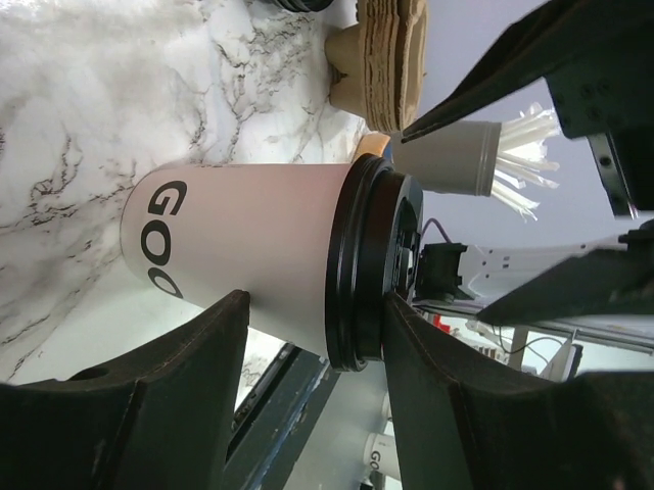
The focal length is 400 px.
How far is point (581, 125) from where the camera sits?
0.179m

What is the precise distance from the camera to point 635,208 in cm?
18.7

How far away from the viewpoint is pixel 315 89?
346 millimetres

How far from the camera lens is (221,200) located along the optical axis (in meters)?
0.160

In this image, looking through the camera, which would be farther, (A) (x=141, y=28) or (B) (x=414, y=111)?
(B) (x=414, y=111)

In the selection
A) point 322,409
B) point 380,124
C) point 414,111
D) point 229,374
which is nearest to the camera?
point 229,374

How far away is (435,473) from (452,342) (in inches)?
1.18

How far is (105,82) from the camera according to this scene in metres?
0.162

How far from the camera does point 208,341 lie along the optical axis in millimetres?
100

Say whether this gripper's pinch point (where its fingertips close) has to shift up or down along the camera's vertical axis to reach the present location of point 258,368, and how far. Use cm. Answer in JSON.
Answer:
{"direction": "down", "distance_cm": 7.8}

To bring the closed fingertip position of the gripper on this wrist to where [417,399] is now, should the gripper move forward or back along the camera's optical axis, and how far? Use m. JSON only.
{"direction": "back", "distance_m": 0.063}

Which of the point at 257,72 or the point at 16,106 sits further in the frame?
the point at 257,72

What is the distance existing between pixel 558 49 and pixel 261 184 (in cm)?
11.4

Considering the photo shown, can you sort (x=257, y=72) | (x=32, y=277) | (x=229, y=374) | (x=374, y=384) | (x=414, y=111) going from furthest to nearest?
(x=374, y=384) → (x=414, y=111) → (x=257, y=72) → (x=32, y=277) → (x=229, y=374)

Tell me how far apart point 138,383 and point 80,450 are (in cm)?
1.4

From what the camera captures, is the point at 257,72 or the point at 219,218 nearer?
the point at 219,218

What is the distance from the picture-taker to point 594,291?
6.33 inches

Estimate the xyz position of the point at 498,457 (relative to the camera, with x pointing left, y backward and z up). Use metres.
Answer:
(-0.023, -0.053, -0.028)

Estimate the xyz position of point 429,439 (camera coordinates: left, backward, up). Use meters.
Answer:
(-0.019, -0.075, -0.036)

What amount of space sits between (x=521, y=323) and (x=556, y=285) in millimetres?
24

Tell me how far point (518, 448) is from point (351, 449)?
700 mm

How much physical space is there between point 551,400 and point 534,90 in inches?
31.48

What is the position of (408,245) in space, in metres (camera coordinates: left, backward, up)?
(-0.032, -0.166, 0.002)

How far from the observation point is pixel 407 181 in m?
0.150

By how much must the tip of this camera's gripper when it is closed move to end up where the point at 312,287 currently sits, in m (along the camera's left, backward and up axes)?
(-0.001, 0.016, 0.006)

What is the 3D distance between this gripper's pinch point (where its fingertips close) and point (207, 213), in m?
0.055

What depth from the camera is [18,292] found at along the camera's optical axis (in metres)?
0.143
